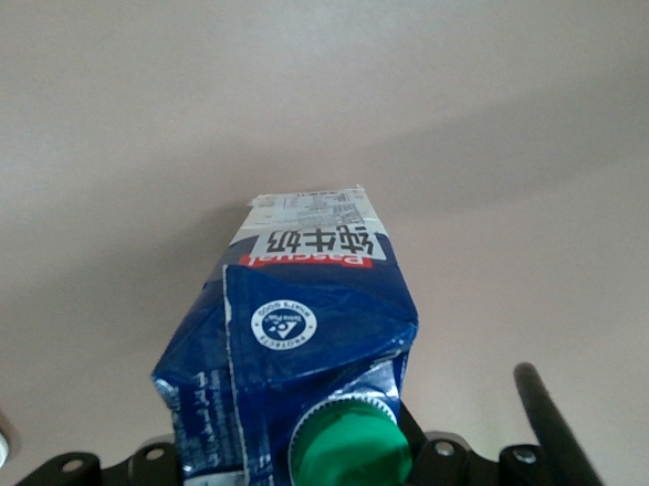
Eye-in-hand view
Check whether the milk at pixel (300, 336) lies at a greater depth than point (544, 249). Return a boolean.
false
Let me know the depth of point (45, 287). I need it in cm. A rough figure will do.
about 42 cm
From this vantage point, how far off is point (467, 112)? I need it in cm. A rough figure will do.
about 39 cm
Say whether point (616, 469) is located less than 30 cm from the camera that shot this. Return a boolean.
false
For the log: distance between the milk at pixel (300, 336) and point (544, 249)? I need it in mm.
about 415 mm
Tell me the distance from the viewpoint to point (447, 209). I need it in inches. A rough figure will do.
about 17 in
